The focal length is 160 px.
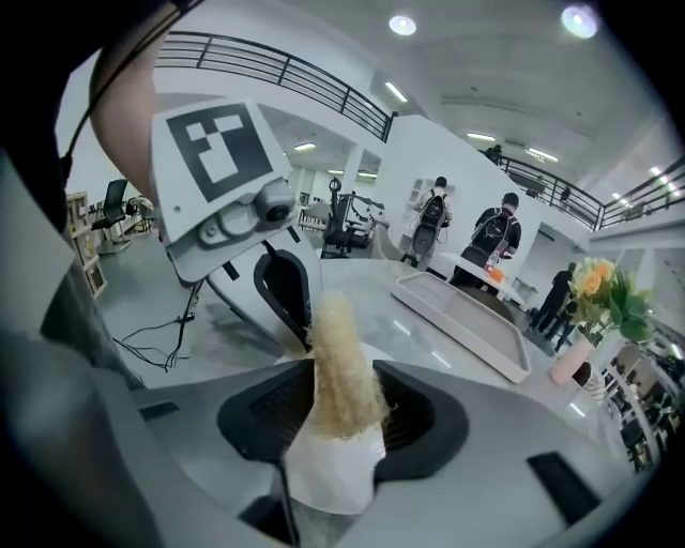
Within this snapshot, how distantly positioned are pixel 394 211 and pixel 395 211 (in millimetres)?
29

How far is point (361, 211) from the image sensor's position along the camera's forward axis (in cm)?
327.7

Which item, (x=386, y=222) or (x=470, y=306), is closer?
(x=470, y=306)

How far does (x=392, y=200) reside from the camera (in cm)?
342.3

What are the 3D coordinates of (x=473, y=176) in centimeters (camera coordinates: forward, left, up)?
(214.7, -238.5, 187.3)

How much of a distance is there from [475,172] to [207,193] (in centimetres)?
373.8

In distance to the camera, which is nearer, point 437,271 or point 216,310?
point 216,310

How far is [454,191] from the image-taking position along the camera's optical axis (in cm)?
245.6

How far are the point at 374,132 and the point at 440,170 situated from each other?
2.013 metres

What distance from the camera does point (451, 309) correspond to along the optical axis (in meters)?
0.321

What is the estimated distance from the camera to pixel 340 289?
11.86 inches

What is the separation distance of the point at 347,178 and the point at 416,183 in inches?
62.82

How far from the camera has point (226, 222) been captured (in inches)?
3.31

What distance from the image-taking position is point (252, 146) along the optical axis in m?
0.075

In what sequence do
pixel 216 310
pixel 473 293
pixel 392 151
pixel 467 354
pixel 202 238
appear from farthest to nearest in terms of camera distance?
1. pixel 392 151
2. pixel 473 293
3. pixel 467 354
4. pixel 216 310
5. pixel 202 238

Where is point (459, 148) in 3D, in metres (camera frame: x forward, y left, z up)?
(2.185, -2.268, 2.530)

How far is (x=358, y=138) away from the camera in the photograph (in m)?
2.985
